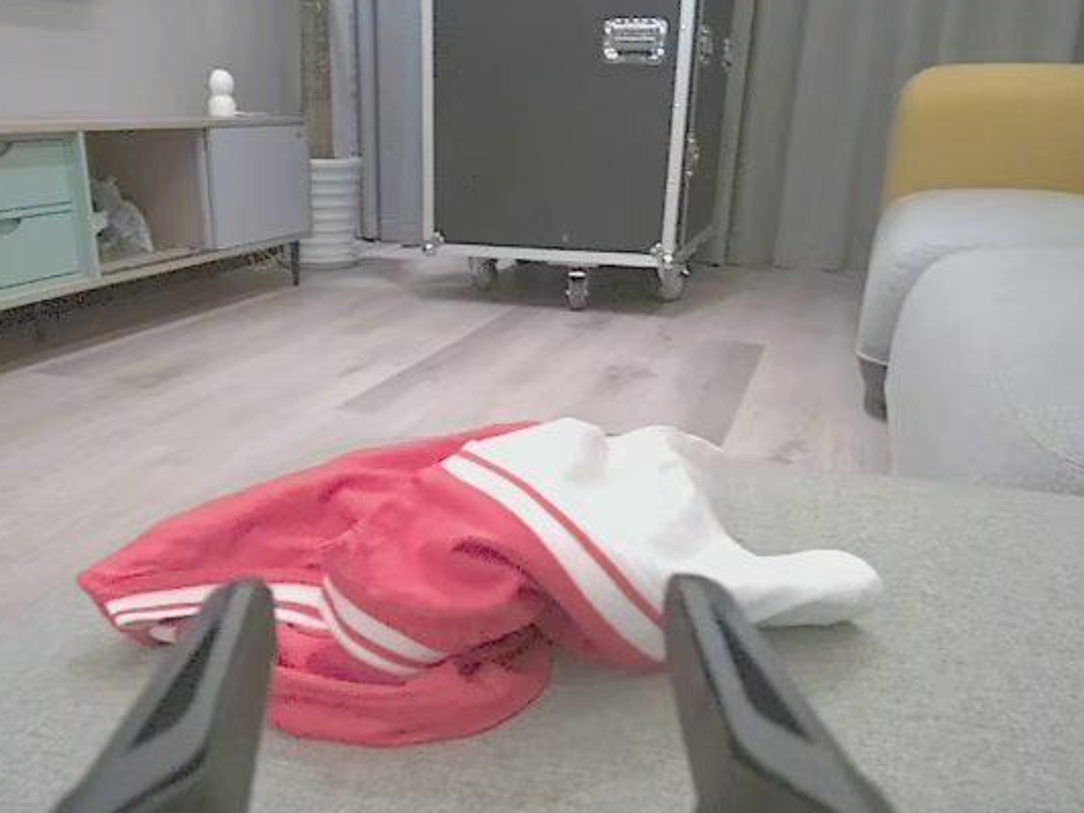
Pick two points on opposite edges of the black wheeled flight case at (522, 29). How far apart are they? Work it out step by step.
Physical size ≈ 74.6 cm
Endpoints: (422, 31), (707, 28)
Size in pixels = √((707 - 422)² + (31 - 28)²) = 285 px
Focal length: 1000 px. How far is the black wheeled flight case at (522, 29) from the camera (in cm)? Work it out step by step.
Depth = focal length · physical size / size in pixels = 1000 · 74.6 / 285 = 261.8 cm
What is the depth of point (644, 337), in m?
2.519
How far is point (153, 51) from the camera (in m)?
2.846
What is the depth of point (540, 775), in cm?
28.6
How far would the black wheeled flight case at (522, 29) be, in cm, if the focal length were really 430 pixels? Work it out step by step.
Depth = focal length · physical size / size in pixels = 430 · 74.6 / 285 = 112.6 cm
